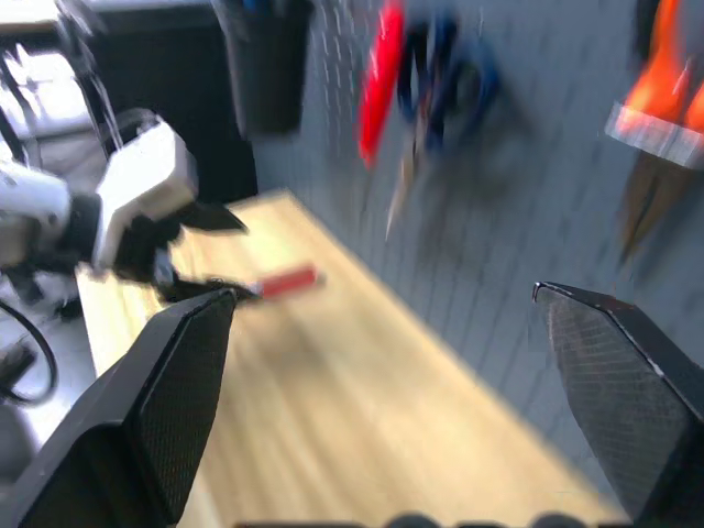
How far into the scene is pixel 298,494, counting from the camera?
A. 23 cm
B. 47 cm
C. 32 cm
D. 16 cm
C
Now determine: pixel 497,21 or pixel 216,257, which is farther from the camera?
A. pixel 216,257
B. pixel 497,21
A
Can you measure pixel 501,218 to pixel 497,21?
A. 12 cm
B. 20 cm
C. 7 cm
A
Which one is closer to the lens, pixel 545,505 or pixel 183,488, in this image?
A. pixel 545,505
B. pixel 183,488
B
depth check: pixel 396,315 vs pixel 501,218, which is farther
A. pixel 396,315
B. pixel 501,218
A
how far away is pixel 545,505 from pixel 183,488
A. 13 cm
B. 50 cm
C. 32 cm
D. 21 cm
C
